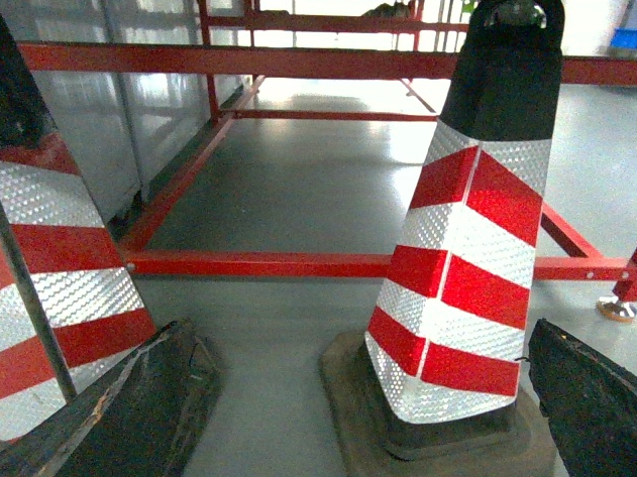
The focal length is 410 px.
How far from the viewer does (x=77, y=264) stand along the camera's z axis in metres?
0.492

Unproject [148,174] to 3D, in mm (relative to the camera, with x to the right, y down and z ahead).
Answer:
(-544, -205, 1324)

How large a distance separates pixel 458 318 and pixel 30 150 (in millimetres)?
533

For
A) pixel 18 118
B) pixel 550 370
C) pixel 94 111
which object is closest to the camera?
pixel 550 370

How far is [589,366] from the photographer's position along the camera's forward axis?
80 mm

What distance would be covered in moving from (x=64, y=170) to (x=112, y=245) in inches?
4.38

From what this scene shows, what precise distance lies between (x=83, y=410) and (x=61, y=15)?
110.7 cm

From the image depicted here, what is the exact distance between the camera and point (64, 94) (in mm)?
911

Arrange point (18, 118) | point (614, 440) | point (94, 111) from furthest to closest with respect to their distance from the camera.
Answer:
point (94, 111) → point (18, 118) → point (614, 440)

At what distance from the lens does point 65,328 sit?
0.482 m

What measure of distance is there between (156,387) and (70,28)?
1.111 meters

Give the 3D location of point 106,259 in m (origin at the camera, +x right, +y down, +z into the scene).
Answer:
(-0.276, 0.028, 0.535)

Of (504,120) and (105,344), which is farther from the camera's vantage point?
(105,344)

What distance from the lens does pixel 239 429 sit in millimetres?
679

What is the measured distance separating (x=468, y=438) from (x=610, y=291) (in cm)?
68.5

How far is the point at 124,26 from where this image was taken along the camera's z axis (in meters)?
1.166

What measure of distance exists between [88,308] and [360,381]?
460 mm

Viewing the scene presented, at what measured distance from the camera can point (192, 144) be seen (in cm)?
182.6

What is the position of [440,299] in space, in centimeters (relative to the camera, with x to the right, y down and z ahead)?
(15.3, 7.6, 50.9)

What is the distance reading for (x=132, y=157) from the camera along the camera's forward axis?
1.218 m

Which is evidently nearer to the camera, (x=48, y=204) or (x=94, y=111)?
(x=48, y=204)

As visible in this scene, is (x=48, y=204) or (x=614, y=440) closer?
(x=614, y=440)

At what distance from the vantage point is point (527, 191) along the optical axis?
1.542 ft
